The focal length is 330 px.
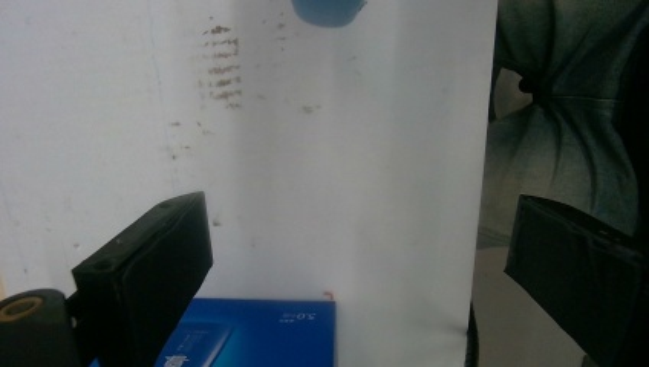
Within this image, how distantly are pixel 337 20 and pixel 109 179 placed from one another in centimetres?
26.6

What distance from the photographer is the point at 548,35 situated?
39.2 cm

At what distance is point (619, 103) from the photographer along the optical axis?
37.2 cm

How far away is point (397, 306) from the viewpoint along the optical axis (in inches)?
13.54

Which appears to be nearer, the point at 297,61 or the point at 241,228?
the point at 297,61

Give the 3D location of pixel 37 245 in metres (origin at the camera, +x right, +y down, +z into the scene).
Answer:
(-0.304, 0.065, 0.348)

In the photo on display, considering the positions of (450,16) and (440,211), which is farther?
(440,211)

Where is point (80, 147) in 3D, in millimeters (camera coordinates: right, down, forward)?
(-239, -36, 322)

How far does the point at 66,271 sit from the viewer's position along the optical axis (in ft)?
1.16

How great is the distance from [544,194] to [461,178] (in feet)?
0.57

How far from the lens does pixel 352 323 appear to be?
1.150ft

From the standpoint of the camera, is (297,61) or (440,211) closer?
(297,61)

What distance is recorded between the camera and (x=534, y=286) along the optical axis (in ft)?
0.28

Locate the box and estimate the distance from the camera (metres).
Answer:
(253, 334), 0.295 metres

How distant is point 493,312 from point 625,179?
0.85 metres

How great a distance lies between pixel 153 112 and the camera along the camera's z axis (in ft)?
1.02

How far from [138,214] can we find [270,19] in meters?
0.23

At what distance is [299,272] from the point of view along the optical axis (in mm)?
340
